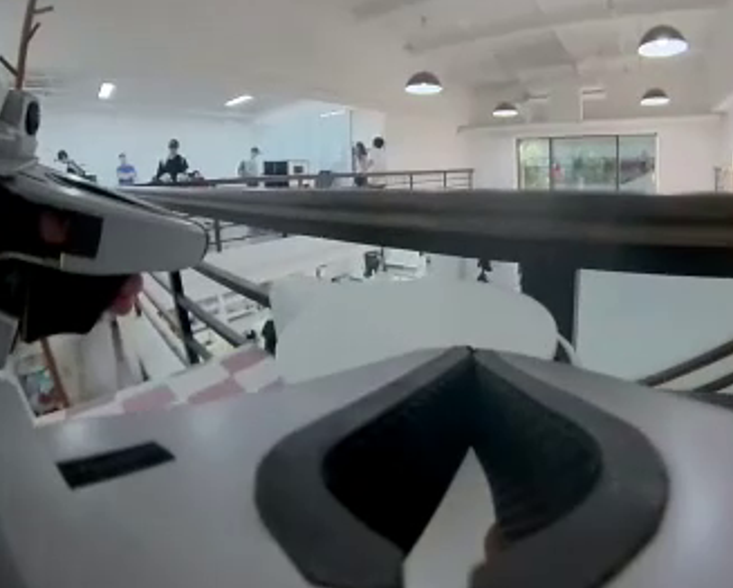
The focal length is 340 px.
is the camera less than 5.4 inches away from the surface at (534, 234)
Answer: No
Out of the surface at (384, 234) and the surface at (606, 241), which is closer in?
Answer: The surface at (606, 241)
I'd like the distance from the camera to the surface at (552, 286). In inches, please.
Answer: 12.7 inches
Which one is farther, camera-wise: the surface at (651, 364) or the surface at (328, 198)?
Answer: The surface at (651, 364)
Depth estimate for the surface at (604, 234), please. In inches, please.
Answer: 10.0 inches
